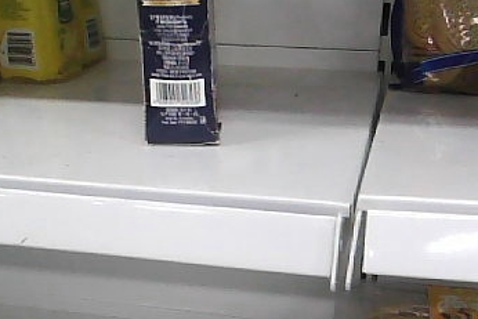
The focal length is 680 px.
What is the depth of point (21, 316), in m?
0.815
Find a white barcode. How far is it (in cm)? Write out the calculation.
Location: (167, 93)
Edges: (151, 93), (203, 93)
Size in the image = 203 - 151 = 52 px
Physical size ≈ 3.0 cm
Depth = focal length · physical size / size in the image = 680 · 3.0 / 52 = 39.2 cm
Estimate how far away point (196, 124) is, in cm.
39.4
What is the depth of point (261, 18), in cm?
62.7
